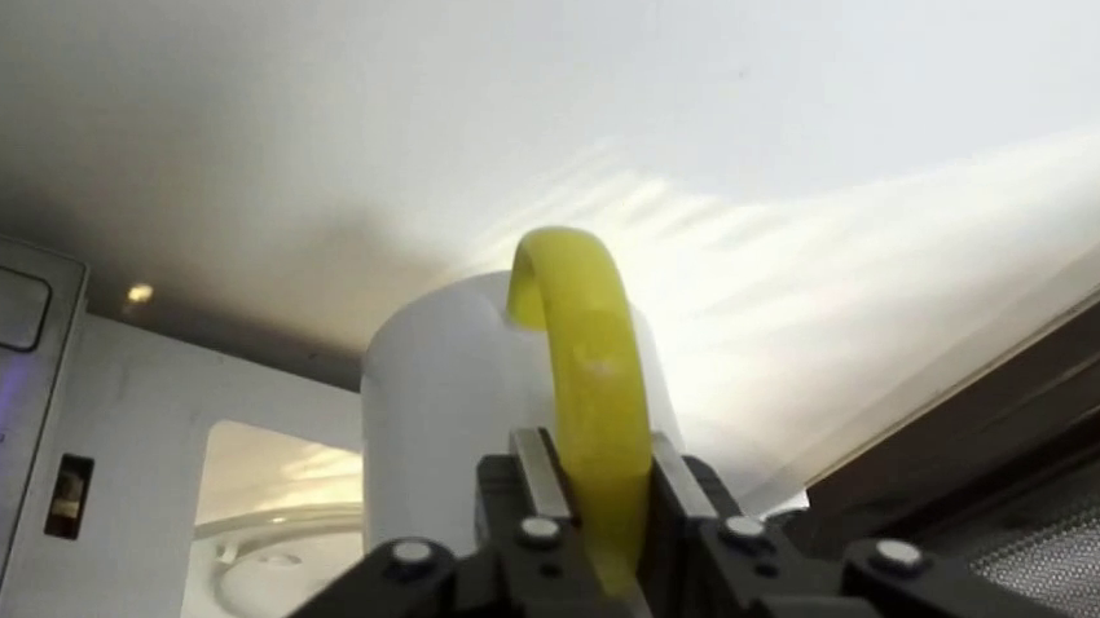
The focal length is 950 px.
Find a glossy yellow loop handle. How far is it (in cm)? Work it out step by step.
Pixel: (568, 300)
Endpoints: (556, 419), (644, 390)
Size in pixels = sqrt((644 - 556)^2 + (419 - 390)^2) = 93 px
True size ≈ 1.6 cm
Distance from the camera = focal length * true size / size in pixels = 950 * 1.6 / 93 = 16.3 cm
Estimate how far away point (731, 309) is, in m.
0.348
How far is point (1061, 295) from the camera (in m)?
0.337
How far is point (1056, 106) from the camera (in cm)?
26.6
